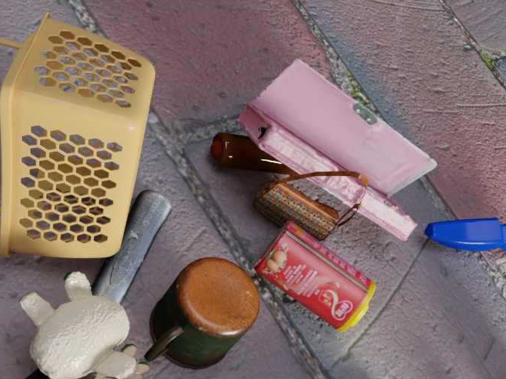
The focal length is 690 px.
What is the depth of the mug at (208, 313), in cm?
64.7
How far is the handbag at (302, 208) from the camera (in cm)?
72.2
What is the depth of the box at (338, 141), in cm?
78.7
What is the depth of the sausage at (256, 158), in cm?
82.3
